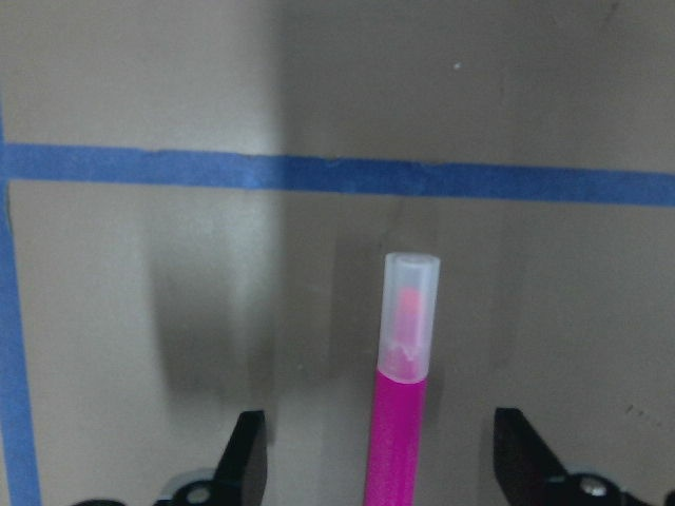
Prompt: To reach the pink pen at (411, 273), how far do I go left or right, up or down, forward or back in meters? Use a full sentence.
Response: In the tool frame, the pink pen is offset from the fingertips by 0.009 metres right, 0.054 metres up and 0.010 metres back.

